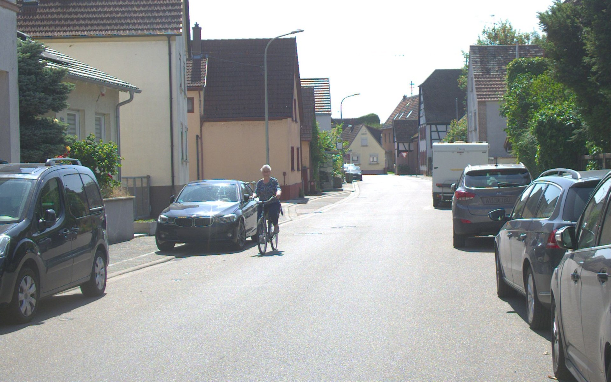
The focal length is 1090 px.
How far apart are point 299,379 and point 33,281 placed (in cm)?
480

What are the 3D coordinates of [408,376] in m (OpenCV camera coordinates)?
(0.79, 1.42, 8.23)

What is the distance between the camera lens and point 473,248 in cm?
2150

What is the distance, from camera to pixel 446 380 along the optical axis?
26.5 feet

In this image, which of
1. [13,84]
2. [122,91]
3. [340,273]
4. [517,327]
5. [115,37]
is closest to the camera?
[517,327]

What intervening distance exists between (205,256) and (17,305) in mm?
10716

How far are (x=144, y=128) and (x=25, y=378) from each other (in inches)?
1221

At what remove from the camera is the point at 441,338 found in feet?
32.9

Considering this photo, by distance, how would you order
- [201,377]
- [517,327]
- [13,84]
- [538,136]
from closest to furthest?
[201,377] < [517,327] < [13,84] < [538,136]

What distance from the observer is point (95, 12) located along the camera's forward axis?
39769mm

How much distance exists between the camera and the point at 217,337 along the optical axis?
10.3 metres

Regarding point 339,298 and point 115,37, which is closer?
point 339,298

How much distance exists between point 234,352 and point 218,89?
5095cm

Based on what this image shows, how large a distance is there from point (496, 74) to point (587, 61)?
186ft

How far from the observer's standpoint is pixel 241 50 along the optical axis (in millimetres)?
61408

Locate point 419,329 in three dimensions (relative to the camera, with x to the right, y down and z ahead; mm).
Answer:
(1140, 1387, 10671)

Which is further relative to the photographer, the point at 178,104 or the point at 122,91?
the point at 178,104

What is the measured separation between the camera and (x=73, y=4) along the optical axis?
131ft

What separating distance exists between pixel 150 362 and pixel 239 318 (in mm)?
2602

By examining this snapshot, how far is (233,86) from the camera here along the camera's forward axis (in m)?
59.8

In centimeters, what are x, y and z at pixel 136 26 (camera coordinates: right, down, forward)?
(-599, -572, 3918)

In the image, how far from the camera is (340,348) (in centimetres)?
945
